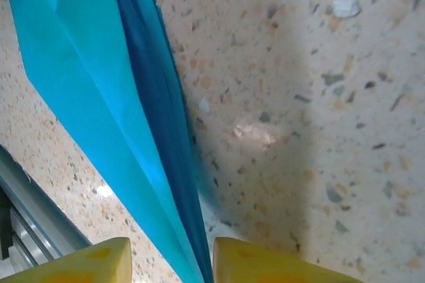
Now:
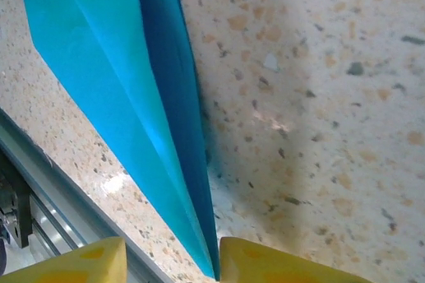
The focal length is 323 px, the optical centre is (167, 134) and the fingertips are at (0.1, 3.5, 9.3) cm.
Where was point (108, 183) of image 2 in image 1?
[79, 201]
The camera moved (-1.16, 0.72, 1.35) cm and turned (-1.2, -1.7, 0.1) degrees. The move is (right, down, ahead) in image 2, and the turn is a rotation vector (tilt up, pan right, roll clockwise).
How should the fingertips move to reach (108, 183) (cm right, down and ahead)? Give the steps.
In image 1: (79, 201)
Lens distortion: small
With the camera's turn undone = (79, 201) rotated by (1.2, 1.7, -0.1) degrees = (90, 194)
Disparity in x = 90 - 108 = -18 px
Pixels from centre = 90 - 167 = -77 px
Depth = (focal length * move right - pixels from centre * move ahead) / disparity = (323 * (-1.16) - (-77) * 1.35) / (-18) = (-374.68 - (-103.95)) / (-18) = -270.73 / (-18) = 15.0 cm
Right of the camera = (x - centre x) * depth / focal length = (108 - 167) * 15.0 / 323 = -2.7 cm
Down from the camera = (y - centre y) * depth / focal length = (183 - 134) * 15.0 / 323 = 2.3 cm
From the fingertips = (right, down, depth) - fingertips = (-2.7, 2.3, 15.0) - (0.1, 3.5, 9.3) = (-2.8, -1.2, 5.7) cm
Between the fingers? no
